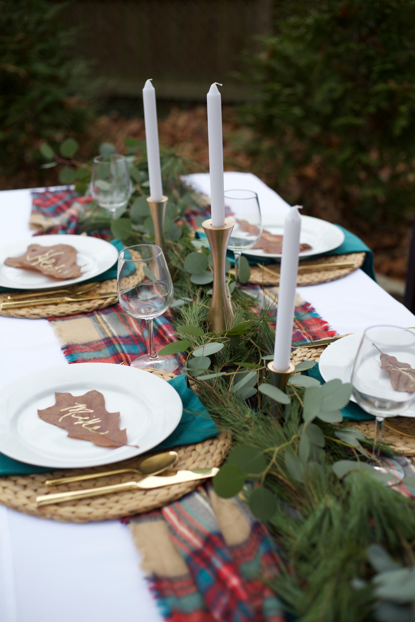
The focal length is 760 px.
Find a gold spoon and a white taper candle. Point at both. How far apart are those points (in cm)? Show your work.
Gold spoon: at (142, 469), depth ≈ 99.7 cm
White taper candle: at (287, 290), depth ≈ 97.5 cm
Gap in the image plane ≈ 30.1 cm
Depth gap = 99.7 - 97.5 = 2.2 cm
Distance = √(gap in the image plane² + depth gap²) = √(30.1² + 2.2²) = 30.2 cm
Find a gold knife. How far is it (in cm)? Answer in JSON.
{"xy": [127, 487], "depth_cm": 97.3}
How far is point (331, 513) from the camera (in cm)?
88.9
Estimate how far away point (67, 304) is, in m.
1.441
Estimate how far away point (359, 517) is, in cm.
87.1
